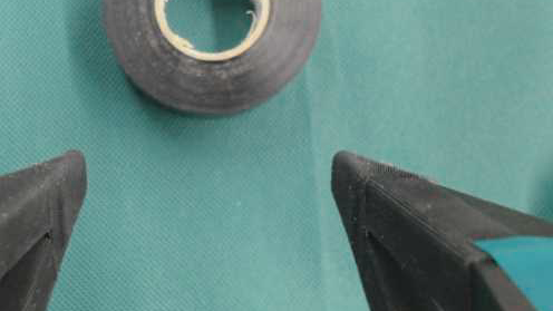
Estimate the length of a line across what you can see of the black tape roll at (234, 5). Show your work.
Actual span ≈ 6.8 cm
Opposite edges: (104, 5), (320, 5)
Span in the image = 320 − 104 = 216 px
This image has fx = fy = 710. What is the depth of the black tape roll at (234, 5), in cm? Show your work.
Distance from the camera = focal length × actual span ÷ span in the image = 710 × 6.8 ÷ 216 = 22.4 cm
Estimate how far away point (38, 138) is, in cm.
23.5
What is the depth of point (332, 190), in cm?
16.4
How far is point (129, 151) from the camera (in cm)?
23.7
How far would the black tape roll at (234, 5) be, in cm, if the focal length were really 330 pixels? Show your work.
Distance from the camera = focal length × actual span ÷ span in the image = 330 × 6.8 ÷ 216 = 10.4 cm
